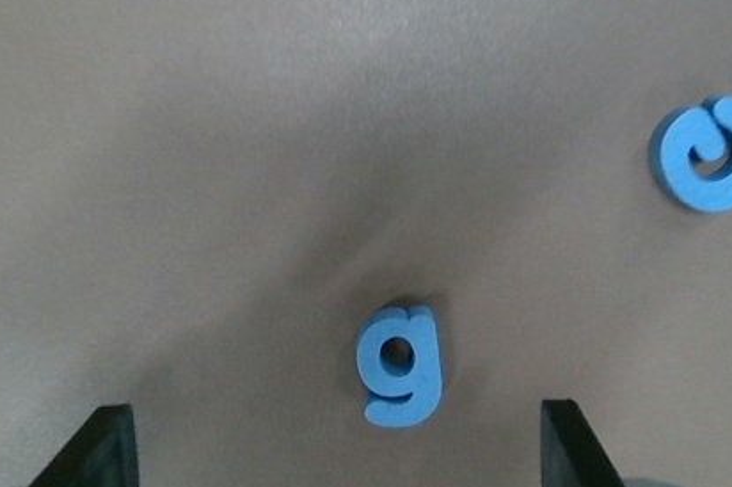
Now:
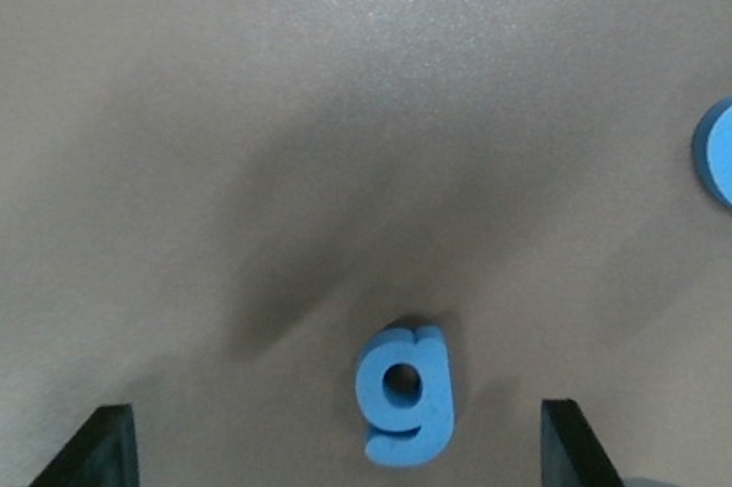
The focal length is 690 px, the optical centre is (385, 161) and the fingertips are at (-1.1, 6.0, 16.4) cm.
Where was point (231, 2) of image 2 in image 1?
[250, 23]
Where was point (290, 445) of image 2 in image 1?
[298, 409]
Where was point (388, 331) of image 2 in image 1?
[385, 309]
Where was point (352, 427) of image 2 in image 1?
[353, 393]
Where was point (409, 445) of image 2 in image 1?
[403, 408]
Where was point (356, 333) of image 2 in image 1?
[356, 311]
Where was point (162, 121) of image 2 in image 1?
[188, 126]
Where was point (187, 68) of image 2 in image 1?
[210, 79]
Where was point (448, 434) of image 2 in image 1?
[437, 400]
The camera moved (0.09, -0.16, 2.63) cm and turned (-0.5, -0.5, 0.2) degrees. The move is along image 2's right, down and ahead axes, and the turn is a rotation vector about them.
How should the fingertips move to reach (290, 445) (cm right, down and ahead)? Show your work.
Match in image 1: (298, 409)
Lens distortion: small
With the camera's turn undone = (298, 409) rotated by (0.5, 0.5, -0.2) degrees = (305, 402)
Disparity in y = 402 − 445 = -43 px
Pixels from centre = 402 − 161 = 241 px
Depth = (focal length × move down − pixels from centre × move ahead) ÷ disparity = (690 × (-0.16) − 241 × 2.63) ÷ (-43) = (-110.4 − 633.83) ÷ (-43) = -744.23 ÷ (-43) = 17.3 cm
Right of the camera = (x − centre x) × depth ÷ focal length = (290 − 385) × 17.3 ÷ 690 = -2.4 cm
Down from the camera = (y − centre y) × depth ÷ focal length = (445 − 161) × 17.3 ÷ 690 = 7.1 cm
Offset = (right, down, depth) − fingertips = (-2.4, 7.1, 17.3) − (-1.1, 6.0, 16.4) = (-1.3, 1.1, 0.9) cm
Between the fingers? maybe
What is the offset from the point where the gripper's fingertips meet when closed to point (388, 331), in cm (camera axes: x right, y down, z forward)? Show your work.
Match in image 1: (385, 309)
Lens distortion: small
With the camera's turn undone = (385, 309) rotated by (0.5, 0.5, -0.2) degrees = (392, 303)
Disparity in y = 303 − 331 = -28 px
Pixels from centre = 303 − 161 = 142 px
Depth = (focal length × move down − pixels from centre × move ahead) ÷ disparity = (690 × (-0.16) − 142 × 2.63) ÷ (-28) = (-110.4 − 373.46) ÷ (-28) = -483.86 ÷ (-28) = 17.3 cm
Right of the camera = (x − centre x) × depth ÷ focal length = (388 − 385) × 17.3 ÷ 690 = 0.1 cm
Down from the camera = (y − centre y) × depth ÷ focal length = (331 − 161) × 17.3 ÷ 690 = 4.3 cm
Offset = (right, down, depth) − fingertips = (0.1, 4.3, 17.3) − (-1.1, 6.0, 16.4) = (1.2, -1.7, 0.9) cm
Between the fingers? maybe
